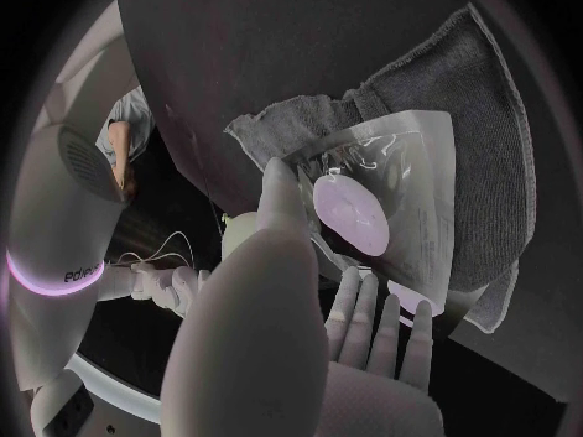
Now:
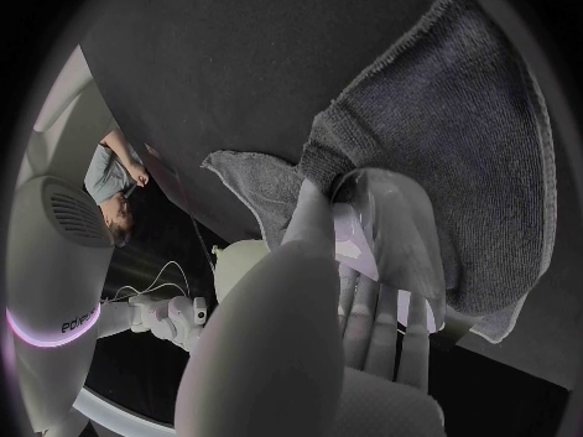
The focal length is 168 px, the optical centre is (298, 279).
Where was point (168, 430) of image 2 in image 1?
[159, 403]
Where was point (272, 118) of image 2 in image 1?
[307, 89]
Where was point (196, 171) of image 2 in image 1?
[215, 136]
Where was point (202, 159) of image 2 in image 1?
[226, 123]
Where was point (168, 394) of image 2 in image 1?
[163, 366]
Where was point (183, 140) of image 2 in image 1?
[210, 102]
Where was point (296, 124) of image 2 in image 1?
[327, 97]
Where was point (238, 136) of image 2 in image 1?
[269, 102]
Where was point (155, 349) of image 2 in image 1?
[152, 320]
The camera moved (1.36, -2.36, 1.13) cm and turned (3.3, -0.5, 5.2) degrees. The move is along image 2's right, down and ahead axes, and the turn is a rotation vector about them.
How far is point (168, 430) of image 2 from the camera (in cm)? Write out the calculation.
Match in image 1: (159, 403)
Lens distortion: too large to triangulate
Estimated depth ≈ 102.1 cm
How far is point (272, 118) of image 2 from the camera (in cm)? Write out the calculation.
Match in image 1: (307, 89)
Lens distortion: too large to triangulate
Estimated depth ≈ 8.7 cm
